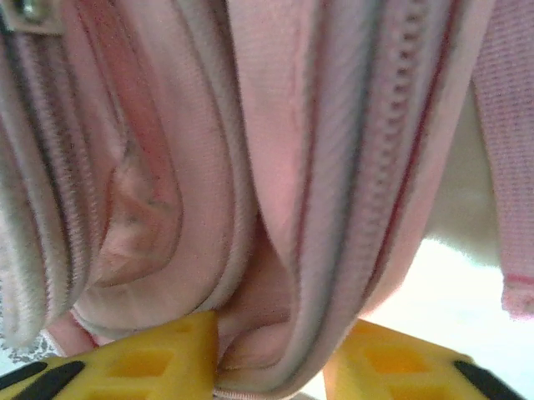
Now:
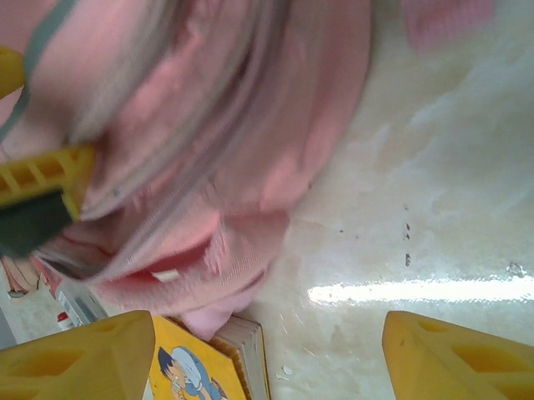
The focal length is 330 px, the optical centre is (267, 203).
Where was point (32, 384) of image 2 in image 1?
on the gripper
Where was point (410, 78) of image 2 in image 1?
out of view
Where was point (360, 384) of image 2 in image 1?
out of view
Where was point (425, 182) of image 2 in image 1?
out of view
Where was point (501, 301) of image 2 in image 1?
out of view
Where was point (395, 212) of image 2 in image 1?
out of view
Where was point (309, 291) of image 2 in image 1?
out of view
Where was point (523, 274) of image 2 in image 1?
out of view
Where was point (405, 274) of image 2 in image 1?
out of view
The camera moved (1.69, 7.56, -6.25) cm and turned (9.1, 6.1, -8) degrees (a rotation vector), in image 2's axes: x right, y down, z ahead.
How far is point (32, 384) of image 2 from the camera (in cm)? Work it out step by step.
Match in image 1: it moves with the camera, so can't triangulate
Depth: about 5.7 cm
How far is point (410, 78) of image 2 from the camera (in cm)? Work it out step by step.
Match in image 1: out of view, so can't triangulate
Depth: about 12.9 cm
